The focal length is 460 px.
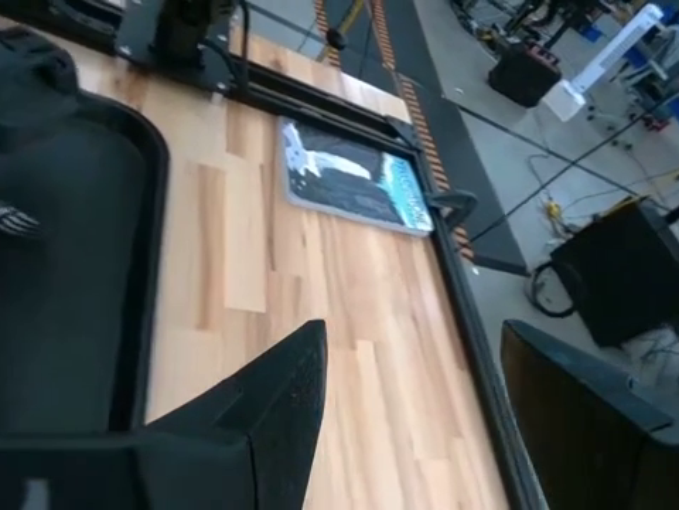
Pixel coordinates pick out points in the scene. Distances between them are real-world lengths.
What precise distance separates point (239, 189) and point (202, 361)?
211 mm

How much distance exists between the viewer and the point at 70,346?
351 millimetres

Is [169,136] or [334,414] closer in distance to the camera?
[334,414]

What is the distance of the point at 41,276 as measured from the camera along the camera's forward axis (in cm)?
37.0

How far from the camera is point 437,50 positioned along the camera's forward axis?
12.369ft

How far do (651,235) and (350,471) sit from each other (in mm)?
2312

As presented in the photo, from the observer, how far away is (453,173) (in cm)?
268.1

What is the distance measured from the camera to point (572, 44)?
4.939 metres

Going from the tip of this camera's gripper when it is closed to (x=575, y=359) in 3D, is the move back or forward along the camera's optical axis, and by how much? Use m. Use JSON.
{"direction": "back", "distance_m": 0.029}

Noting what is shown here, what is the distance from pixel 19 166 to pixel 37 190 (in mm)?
28

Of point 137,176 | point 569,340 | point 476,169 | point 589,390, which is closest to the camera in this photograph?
point 589,390

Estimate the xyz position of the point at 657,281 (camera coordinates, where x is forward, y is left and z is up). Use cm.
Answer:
(211.8, -156.6, -12.9)

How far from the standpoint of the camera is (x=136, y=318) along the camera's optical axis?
14.85 inches

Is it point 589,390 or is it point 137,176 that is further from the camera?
point 137,176

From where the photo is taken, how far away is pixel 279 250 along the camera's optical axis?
1.651 ft

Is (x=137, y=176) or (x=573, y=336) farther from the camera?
(x=573, y=336)

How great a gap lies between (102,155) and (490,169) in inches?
111.14

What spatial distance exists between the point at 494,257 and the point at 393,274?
1955 millimetres

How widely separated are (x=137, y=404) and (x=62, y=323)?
0.088 m

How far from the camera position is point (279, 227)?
1.714ft

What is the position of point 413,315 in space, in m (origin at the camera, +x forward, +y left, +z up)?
(0.547, -0.091, -0.073)

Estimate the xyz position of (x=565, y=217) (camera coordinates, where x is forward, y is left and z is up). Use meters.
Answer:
(3.132, -1.609, 0.267)

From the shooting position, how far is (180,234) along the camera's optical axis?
45.3 cm

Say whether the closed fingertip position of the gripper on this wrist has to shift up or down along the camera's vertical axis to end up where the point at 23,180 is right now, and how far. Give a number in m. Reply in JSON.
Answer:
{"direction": "up", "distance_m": 0.082}

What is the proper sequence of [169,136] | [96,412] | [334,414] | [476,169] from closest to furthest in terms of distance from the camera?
[96,412] < [334,414] < [169,136] < [476,169]

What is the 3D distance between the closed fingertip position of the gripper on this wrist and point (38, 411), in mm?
316

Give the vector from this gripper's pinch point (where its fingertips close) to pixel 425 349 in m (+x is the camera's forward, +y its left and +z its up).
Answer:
(0.416, -0.081, -0.090)
